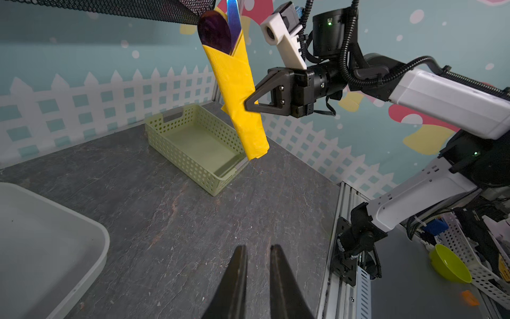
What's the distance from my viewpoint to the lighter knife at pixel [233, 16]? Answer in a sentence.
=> In this image, the depth of the lighter knife at pixel [233, 16] is roughly 226 mm.
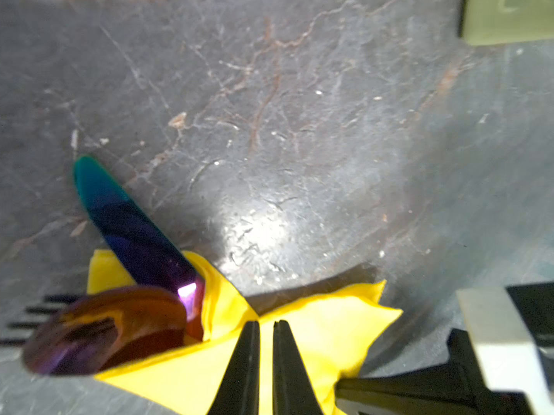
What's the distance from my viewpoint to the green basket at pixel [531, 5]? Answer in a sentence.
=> In this image, the depth of the green basket at pixel [531, 5] is roughly 113 mm.
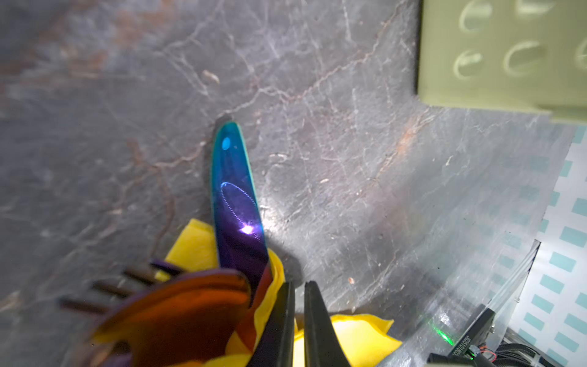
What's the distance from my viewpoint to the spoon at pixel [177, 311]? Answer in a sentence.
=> In this image, the depth of the spoon at pixel [177, 311] is roughly 69 mm.
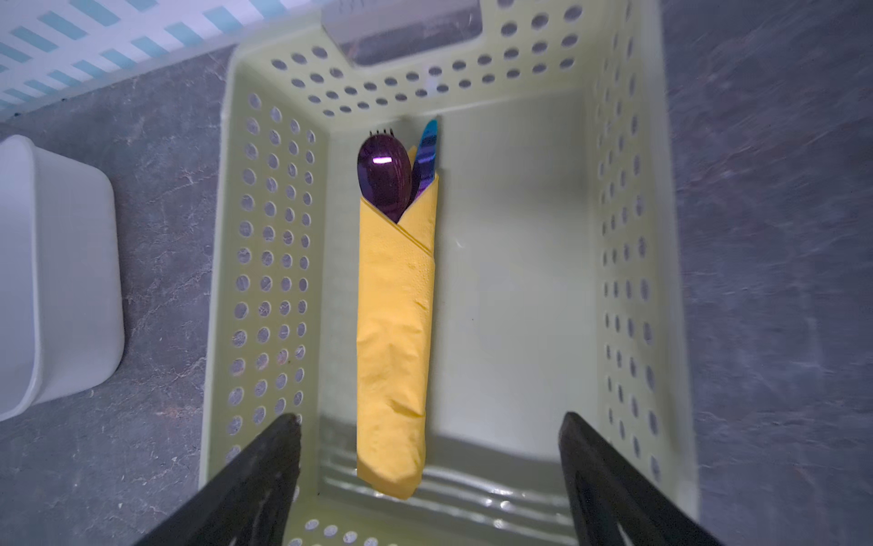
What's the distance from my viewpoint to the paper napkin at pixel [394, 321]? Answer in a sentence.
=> In this image, the depth of the paper napkin at pixel [394, 321] is roughly 201 mm.
